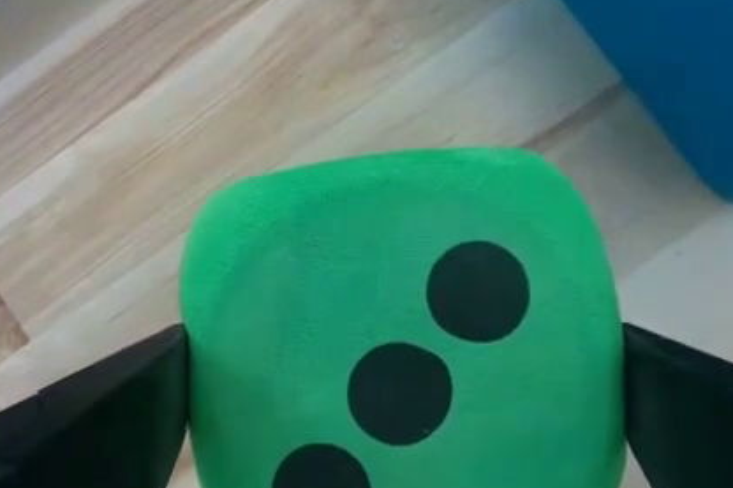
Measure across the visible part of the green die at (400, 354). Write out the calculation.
Physical size: about 7.4 cm
Opposite edges: (192, 358), (620, 350)
Apparent size = sqrt((620 - 192)^2 + (358 - 350)^2) = 428 px
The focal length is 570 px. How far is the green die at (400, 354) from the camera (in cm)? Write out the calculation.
Distance = focal length * physical size / apparent size = 570 * 7.4 / 428 = 9.9 cm
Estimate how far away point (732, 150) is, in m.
0.139
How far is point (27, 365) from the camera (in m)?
0.182
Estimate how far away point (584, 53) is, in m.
0.170
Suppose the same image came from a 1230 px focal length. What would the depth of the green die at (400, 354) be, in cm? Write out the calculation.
Distance = focal length * physical size / apparent size = 1230 * 7.4 / 428 = 21.3 cm
